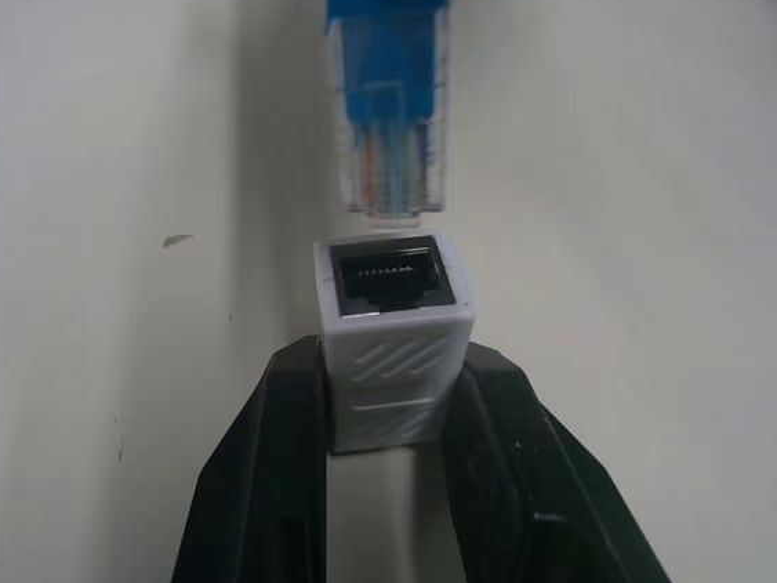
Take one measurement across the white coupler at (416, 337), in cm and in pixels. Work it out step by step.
Real size ≈ 2.0 cm
Edge pixels: (323, 348), (470, 331)
Size in pixels = sqrt((470 - 323)^2 + (348 - 331)^2) = 148 px
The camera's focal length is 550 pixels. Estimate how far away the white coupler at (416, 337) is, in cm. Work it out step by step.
Depth = focal length * real size / size in pixels = 550 * 2.0 / 148 = 7.4 cm
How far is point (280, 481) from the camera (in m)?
0.06
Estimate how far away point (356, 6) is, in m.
0.06
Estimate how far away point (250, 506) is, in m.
0.06
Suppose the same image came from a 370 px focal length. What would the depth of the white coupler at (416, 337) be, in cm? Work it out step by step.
Depth = focal length * real size / size in pixels = 370 * 2.0 / 148 = 5.0 cm
